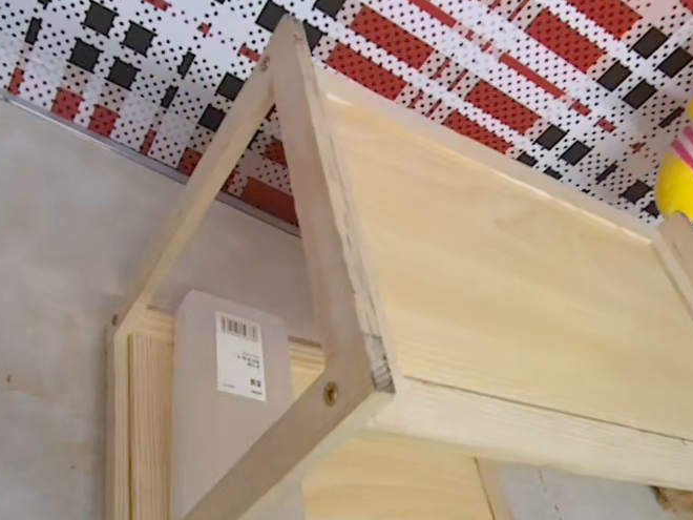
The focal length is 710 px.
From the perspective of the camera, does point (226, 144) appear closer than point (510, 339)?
No

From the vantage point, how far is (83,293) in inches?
17.75

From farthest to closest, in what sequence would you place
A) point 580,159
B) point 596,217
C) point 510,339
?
point 580,159 → point 596,217 → point 510,339

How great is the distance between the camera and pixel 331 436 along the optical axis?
218mm

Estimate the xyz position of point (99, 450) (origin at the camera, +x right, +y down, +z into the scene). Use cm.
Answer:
(-14.1, 10.2, 39.3)

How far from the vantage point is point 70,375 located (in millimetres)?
410

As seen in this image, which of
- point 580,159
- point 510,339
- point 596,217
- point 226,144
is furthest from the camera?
point 580,159

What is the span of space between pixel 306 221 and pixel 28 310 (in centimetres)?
24.5

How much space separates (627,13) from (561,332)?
0.324m

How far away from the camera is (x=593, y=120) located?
0.619 meters

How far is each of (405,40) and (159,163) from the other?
225 millimetres

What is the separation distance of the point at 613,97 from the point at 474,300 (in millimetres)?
376

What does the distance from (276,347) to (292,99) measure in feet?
0.658

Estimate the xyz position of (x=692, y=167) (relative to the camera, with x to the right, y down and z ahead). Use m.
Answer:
(0.259, -0.064, 0.553)

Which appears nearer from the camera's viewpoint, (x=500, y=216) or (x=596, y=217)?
(x=500, y=216)

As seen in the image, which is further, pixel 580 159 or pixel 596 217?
pixel 580 159

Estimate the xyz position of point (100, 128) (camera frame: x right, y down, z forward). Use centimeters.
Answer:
(-20.6, -10.2, 58.2)

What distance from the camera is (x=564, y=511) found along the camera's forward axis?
608mm

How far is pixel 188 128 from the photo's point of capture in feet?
1.961

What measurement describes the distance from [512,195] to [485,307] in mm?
105

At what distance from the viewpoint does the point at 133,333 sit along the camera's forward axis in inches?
16.85

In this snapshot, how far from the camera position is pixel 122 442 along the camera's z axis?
0.387 meters

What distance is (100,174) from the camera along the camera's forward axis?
1.713 ft
